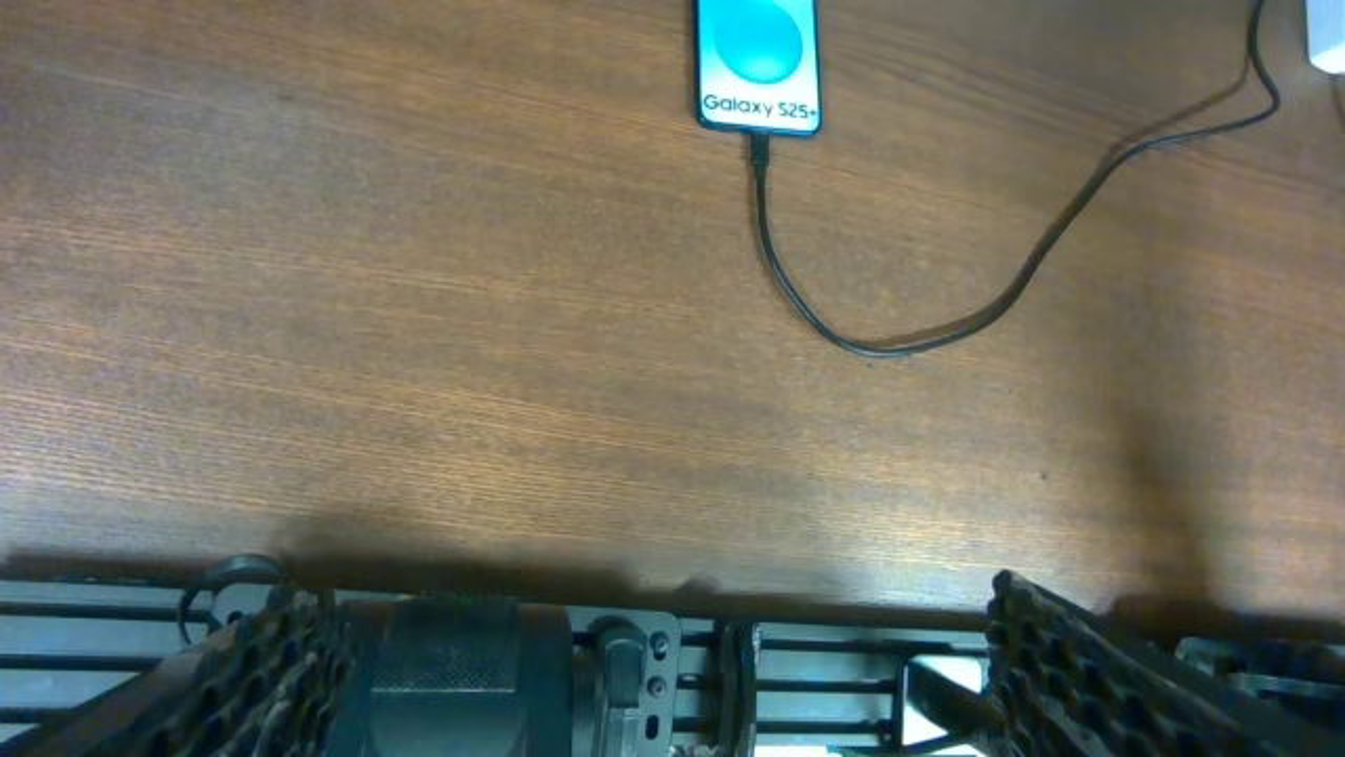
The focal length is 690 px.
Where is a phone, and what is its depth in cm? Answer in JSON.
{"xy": [759, 64], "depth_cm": 39.5}
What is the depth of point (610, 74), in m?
0.380
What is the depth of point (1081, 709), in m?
0.077
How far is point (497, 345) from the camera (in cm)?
34.8
